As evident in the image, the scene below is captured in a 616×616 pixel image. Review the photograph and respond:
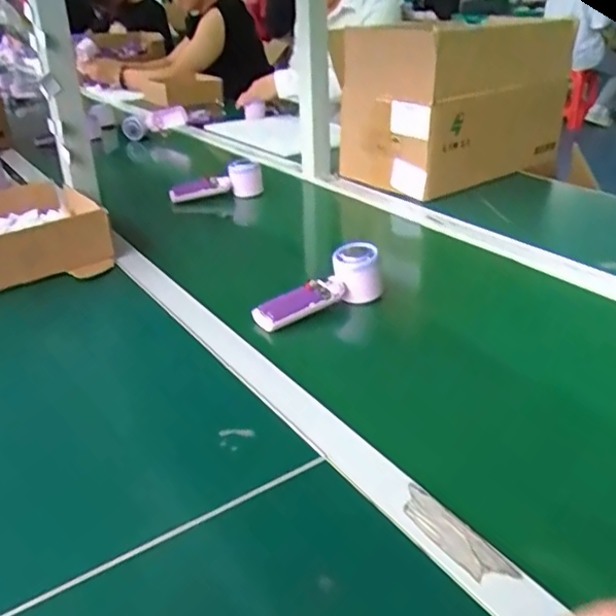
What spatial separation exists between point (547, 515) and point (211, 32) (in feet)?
5.886

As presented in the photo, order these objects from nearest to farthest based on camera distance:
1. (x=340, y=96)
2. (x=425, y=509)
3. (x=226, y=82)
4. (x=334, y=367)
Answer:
1. (x=425, y=509)
2. (x=334, y=367)
3. (x=340, y=96)
4. (x=226, y=82)

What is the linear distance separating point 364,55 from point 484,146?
0.857 ft

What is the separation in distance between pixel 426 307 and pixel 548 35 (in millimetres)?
533

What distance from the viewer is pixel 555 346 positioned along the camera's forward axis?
906mm

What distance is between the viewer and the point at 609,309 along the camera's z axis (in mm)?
882

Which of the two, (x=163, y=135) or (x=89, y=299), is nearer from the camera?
(x=89, y=299)

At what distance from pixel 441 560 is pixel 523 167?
93.9 cm

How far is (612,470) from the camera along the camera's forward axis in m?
0.879

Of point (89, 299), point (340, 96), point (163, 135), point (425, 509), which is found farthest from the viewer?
point (163, 135)

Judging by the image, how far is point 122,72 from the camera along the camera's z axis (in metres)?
2.167

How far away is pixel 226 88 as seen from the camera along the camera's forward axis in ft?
7.131

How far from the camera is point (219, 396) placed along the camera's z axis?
1.180m

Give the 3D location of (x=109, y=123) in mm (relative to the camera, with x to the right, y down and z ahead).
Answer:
(-510, -476, 1638)

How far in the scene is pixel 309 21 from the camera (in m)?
1.072

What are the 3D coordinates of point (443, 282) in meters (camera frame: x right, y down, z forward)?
(0.212, -0.039, 0.995)

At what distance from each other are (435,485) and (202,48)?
166.7 centimetres

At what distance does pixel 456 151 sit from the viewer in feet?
3.453

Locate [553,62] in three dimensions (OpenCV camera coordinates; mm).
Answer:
(441, -441, 1143)

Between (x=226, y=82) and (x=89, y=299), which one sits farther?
(x=226, y=82)

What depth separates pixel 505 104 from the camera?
1.087 meters

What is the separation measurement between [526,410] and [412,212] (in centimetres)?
36.7

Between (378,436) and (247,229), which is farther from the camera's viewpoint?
(247,229)
